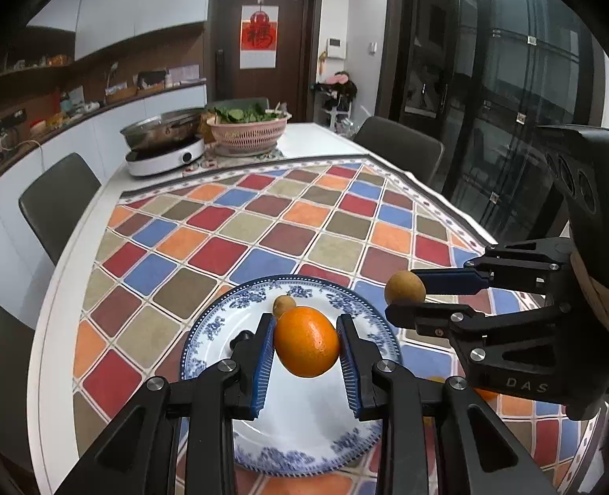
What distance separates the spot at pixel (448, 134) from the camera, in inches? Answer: 49.2in
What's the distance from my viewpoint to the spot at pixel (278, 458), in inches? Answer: 5.4in
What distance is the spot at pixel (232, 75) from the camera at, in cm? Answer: 169.2cm
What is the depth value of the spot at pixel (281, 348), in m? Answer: 0.097m
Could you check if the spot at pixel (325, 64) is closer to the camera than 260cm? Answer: yep
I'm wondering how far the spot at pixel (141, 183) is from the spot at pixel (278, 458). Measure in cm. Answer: 66.4cm
